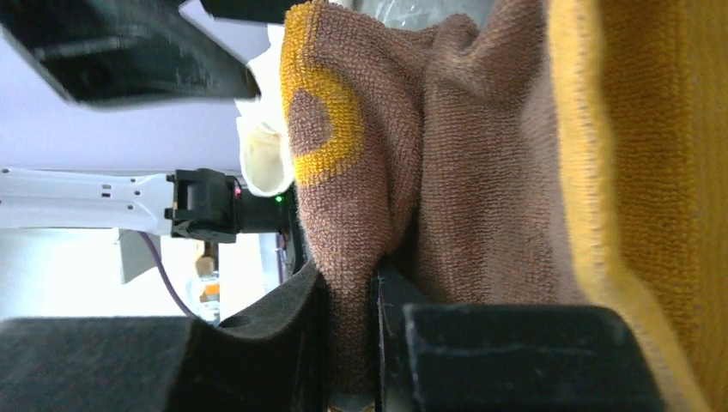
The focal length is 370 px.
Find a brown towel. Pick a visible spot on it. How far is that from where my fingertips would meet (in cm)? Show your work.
Where the fingertips would meet: pixel (356, 251), depth ≈ 14.9 cm
Brown towel: pixel (426, 128), depth ≈ 11.8 cm
Ahead = object depth − fingertip depth = 11.8 − 14.9 = -3.1 cm
Right of the fingertips ≈ 2.3 cm
Down from the fingertips ≈ -4.3 cm
Straight-line distance = √(ahead² + right² + down²) = √((-3.1)² + 2.3² + (-4.3)²) = 5.8 cm
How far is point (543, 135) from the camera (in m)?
0.098
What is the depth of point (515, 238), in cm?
10.2
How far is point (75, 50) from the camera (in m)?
0.143
